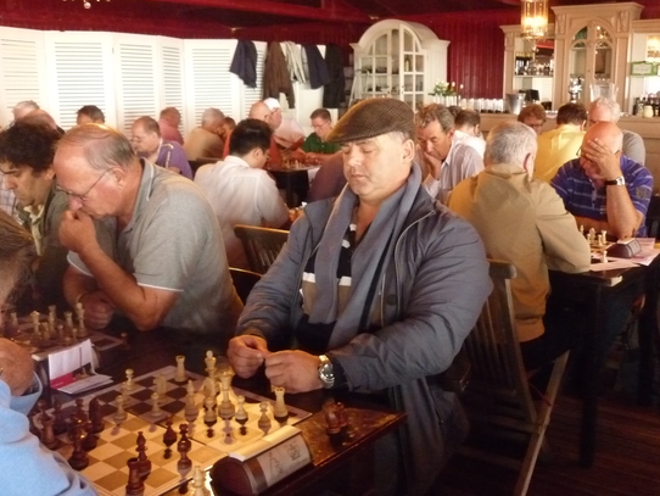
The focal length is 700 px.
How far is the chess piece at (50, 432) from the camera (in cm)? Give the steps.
Edge pixels: (43, 412), (53, 449)
True span: about 7.4 cm
Span in pixels = sqrt((53 - 43)^2 + (449 - 412)^2) = 38 px
Depth = focal length * true span / span in pixels = 700 * 7.4 / 38 = 136.3 cm
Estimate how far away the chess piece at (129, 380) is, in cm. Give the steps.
Edge pixels: (129, 368), (129, 390)
True span: about 5.0 cm
Span in pixels = 390 - 368 = 22 px
Depth = focal length * true span / span in pixels = 700 * 5.0 / 22 = 159.1 cm
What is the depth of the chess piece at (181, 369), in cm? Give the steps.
Edge pixels: (180, 355), (180, 383)
True span: about 6.1 cm
Span in pixels = 383 - 355 = 28 px
Depth = focal length * true span / span in pixels = 700 * 6.1 / 28 = 152.5 cm
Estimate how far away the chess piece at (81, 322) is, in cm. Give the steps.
Edge pixels: (79, 303), (82, 338)
True span: about 9.8 cm
Span in pixels = sqrt((82 - 79)^2 + (338 - 303)^2) = 35 px
Depth = focal length * true span / span in pixels = 700 * 9.8 / 35 = 196.0 cm
